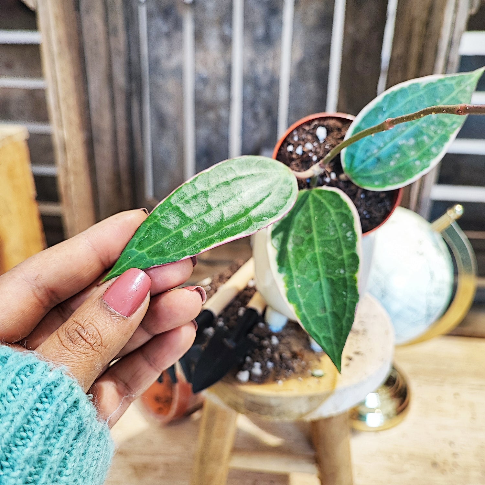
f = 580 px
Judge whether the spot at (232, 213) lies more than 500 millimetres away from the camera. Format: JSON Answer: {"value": false}
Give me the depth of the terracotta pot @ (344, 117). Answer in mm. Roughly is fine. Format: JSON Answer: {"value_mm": 420}
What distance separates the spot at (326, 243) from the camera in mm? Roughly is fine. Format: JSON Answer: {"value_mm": 373}
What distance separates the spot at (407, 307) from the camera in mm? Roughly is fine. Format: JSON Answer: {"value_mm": 607}
